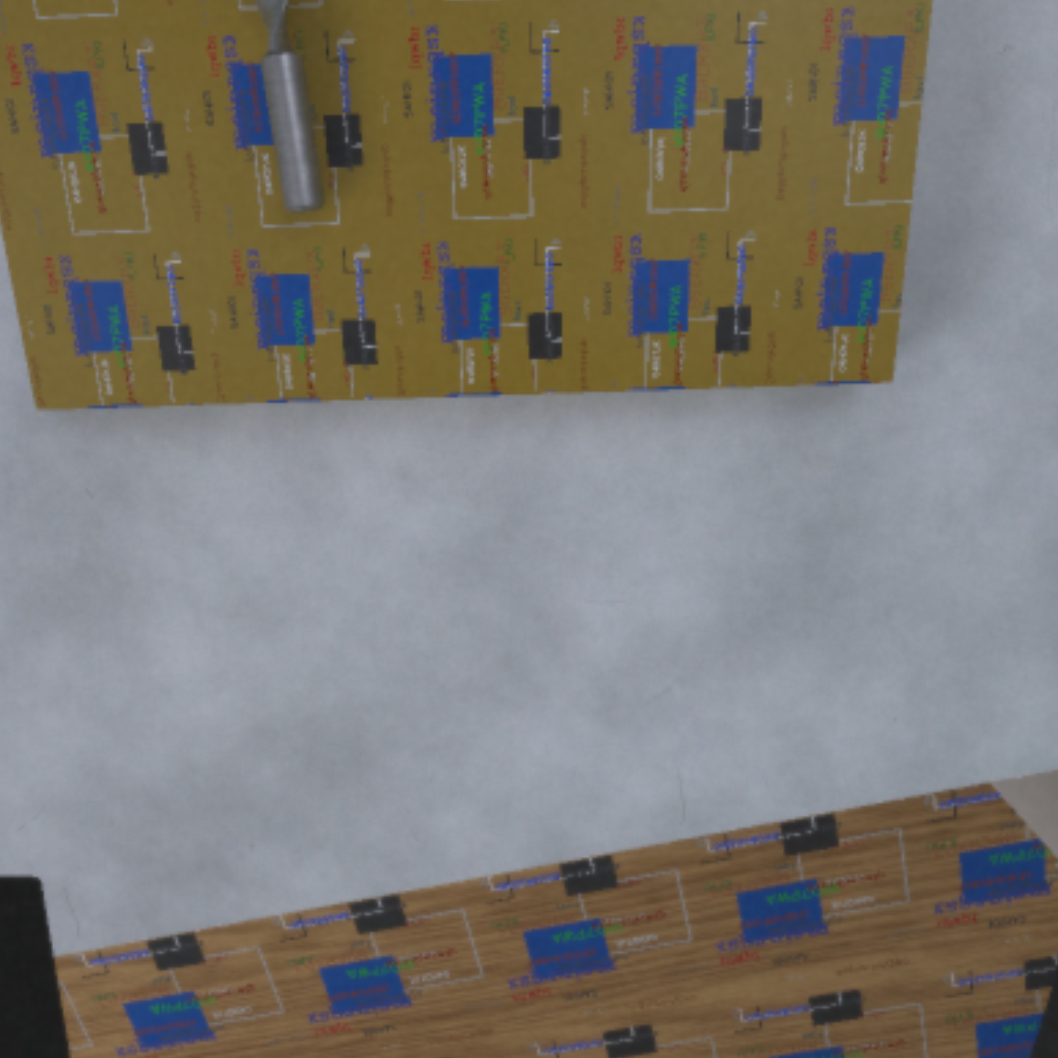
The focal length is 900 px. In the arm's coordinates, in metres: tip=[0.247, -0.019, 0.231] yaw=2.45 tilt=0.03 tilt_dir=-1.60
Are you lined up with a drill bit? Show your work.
Drill bit: pixel (275, 17)
Where the gripper would land: (523, 504)
Error right in the image ≈ -0.066 m
Error up in the image ≈ 0.125 m
Image right, in the arm's axes = (cos(yaw), sin(yaw)) = (cos(2.45), sin(2.45)) = (-0.770, 0.638)
Image up, in the arm's axes = (-sin(yaw), cos(yaw)) = (-0.638, -0.770)
Move = error right × image right + error up × image up = -0.066 × (-0.770, 0.638) + 0.125 × (-0.638, -0.770) = (-0.029, -0.138) m
Goal = tip + move = (0.247, -0.019) + (-0.029, -0.138) = (0.218, -0.157) m
Distance to move = √((-0.029)² + (-0.138)²) = 0.141 m
Lined up (within 0.02 m)? 0.141 ≥ 0.02, so no
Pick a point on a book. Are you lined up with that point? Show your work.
Book: pixel (489, 69)
Where the gripper would land: (523, 504)
Error right in the image ≈ -0.015 m
Error up in the image ≈ 0.116 m
Image right, in the arm's axes = (cos(yaw), sin(yaw)) = (cos(2.45), sin(2.45)) = (-0.770, 0.638)
Image up, in the arm's axes = (-sin(yaw), cos(yaw)) = (-0.638, -0.770)
Move = error right × image right + error up × image up = -0.015 × (-0.770, 0.638) + 0.116 × (-0.638, -0.770) = (-0.062, -0.099) m
Goal = tip + move = (0.247, -0.019) + (-0.062, -0.099) = (0.185, -0.118) m
Distance to move = √((-0.062)² + (-0.099)²) = 0.117 m
Lined up (within 0.02 m)? 0.117 ≥ 0.02, so no
